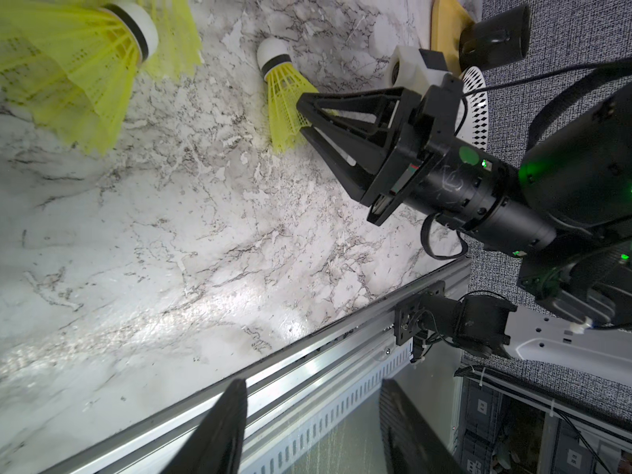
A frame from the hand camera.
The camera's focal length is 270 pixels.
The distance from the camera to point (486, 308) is 41.6 centimeters.
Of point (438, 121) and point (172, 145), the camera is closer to point (438, 121).
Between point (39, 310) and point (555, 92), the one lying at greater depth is point (555, 92).
